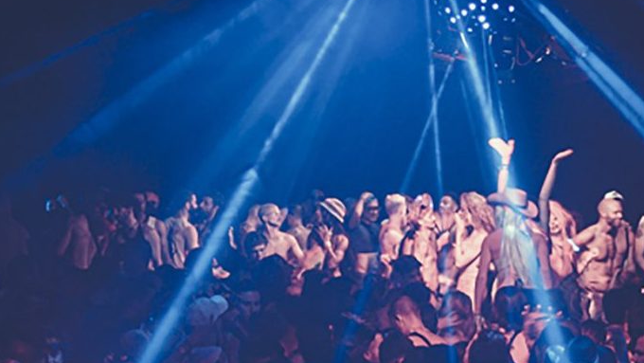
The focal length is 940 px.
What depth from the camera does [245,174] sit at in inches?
687

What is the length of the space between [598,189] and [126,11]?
293 inches

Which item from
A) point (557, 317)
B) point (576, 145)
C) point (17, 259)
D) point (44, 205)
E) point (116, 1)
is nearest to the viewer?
point (557, 317)

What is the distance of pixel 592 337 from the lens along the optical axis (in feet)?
13.8

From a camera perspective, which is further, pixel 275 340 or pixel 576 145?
pixel 576 145

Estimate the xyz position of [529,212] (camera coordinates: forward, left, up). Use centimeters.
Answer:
(841, -189, -28)

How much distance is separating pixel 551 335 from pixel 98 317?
7.28 feet

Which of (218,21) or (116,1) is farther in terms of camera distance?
(218,21)

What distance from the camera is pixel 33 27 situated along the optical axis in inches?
466

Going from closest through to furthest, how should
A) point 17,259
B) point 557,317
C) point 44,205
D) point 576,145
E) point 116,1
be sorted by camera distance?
point 557,317, point 17,259, point 44,205, point 116,1, point 576,145

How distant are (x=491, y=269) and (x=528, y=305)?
2.13 metres

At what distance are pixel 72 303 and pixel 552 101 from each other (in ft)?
39.0

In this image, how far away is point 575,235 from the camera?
8.93 metres

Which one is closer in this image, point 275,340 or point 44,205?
point 275,340

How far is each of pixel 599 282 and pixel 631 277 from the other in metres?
0.40

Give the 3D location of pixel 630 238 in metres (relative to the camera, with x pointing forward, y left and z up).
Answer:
(8.66, -2.91, -0.54)

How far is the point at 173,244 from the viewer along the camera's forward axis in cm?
1177

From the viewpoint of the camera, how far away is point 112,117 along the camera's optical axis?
1583 cm

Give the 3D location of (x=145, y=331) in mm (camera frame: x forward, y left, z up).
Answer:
(5064, 918, -789)

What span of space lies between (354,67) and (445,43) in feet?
7.71

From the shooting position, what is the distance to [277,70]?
17.7 m

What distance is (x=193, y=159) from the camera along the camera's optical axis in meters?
17.0

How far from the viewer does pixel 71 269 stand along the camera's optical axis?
6.43 metres
